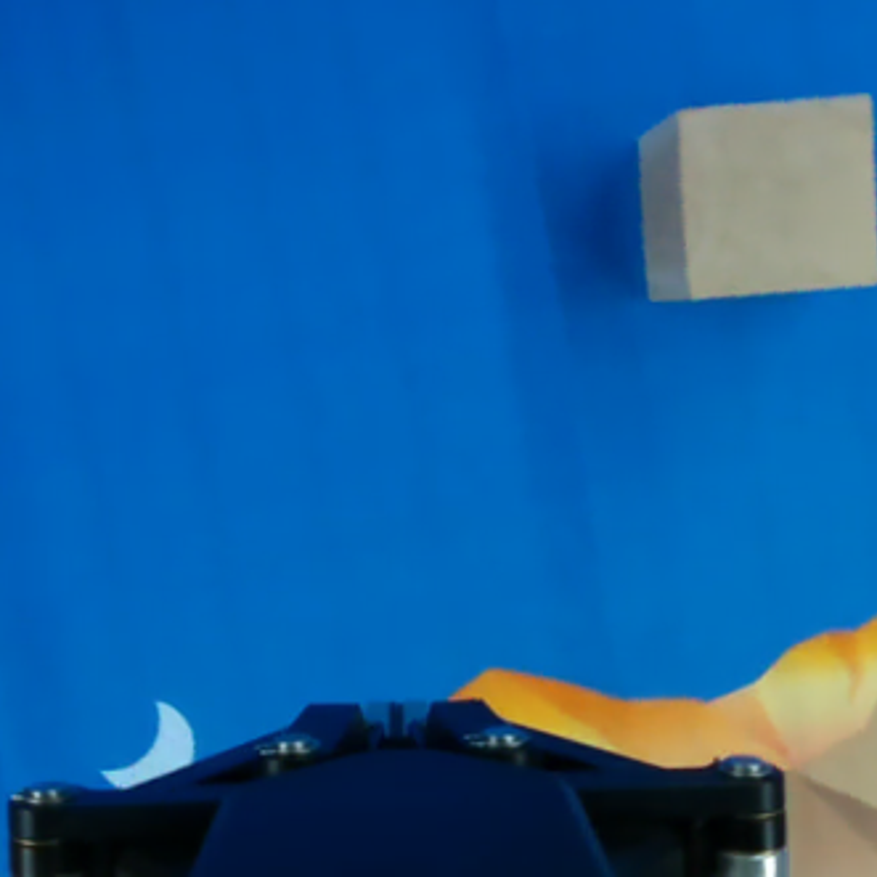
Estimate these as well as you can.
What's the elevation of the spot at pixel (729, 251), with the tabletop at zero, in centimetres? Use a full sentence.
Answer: Measured up from the tabletop, the spot at pixel (729, 251) is at 5.8 centimetres.
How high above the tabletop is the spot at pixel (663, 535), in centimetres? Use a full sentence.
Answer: Relative to the tabletop, the height of the spot at pixel (663, 535) is 0.0 centimetres.
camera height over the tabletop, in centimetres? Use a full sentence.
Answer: The lens's height over the tabletop is 43.6 centimetres.
